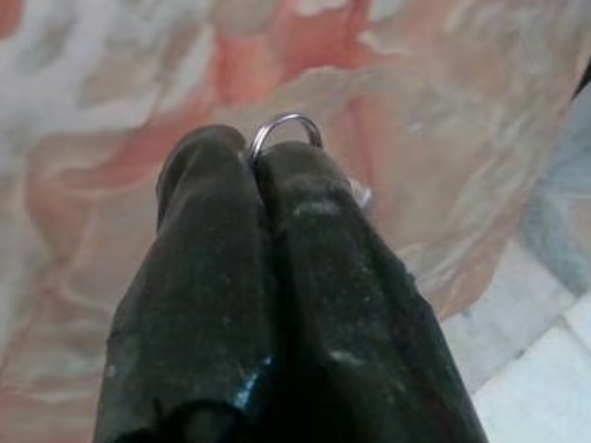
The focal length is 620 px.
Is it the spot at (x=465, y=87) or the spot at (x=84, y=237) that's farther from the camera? The spot at (x=465, y=87).
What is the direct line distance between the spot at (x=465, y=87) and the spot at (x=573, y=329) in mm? Approx. 659 mm.
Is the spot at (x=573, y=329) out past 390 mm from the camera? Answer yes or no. Yes.
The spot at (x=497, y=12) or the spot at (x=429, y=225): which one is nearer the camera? The spot at (x=497, y=12).
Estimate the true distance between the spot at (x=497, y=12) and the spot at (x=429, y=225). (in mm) Approx. 172 mm.
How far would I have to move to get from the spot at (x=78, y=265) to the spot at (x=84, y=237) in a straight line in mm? Approx. 18 mm.
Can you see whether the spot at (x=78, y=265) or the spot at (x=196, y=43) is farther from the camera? The spot at (x=78, y=265).
